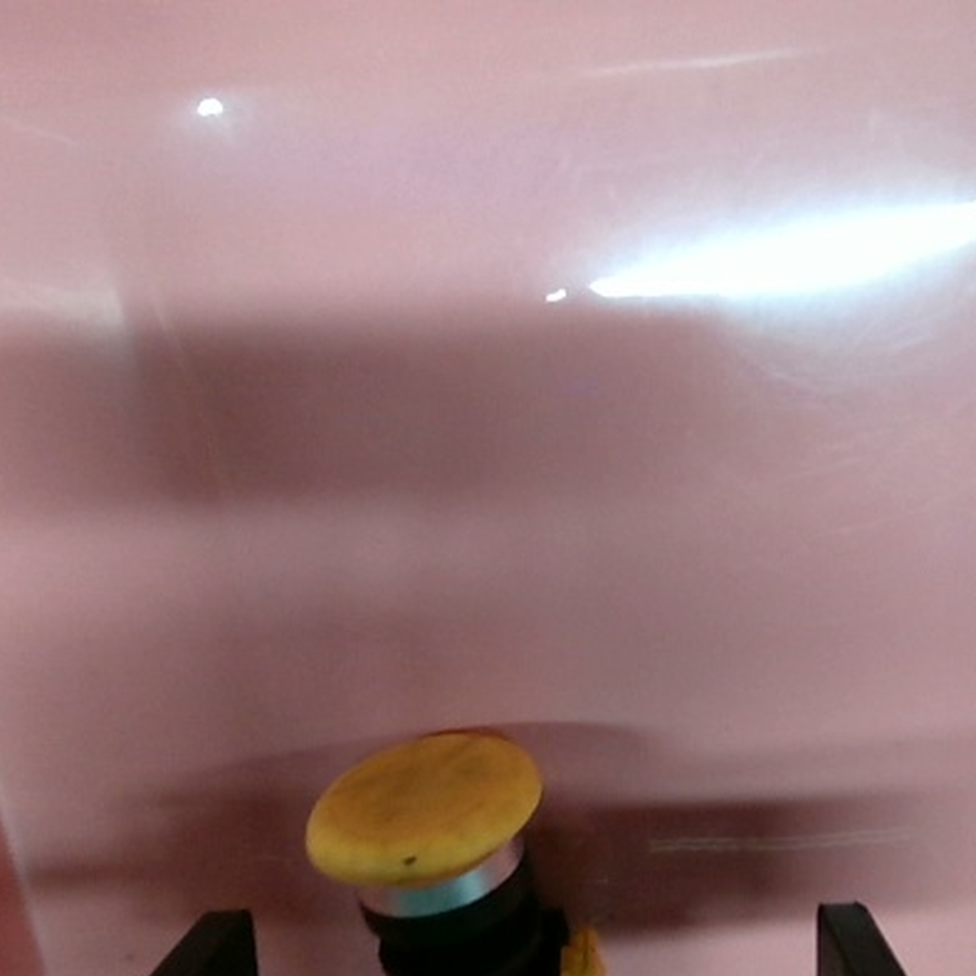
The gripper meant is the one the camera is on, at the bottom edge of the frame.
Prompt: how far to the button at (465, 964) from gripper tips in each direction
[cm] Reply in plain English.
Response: Roughly 1.2 centimeters left, 0.1 centimeters down and 0.6 centimeters back.

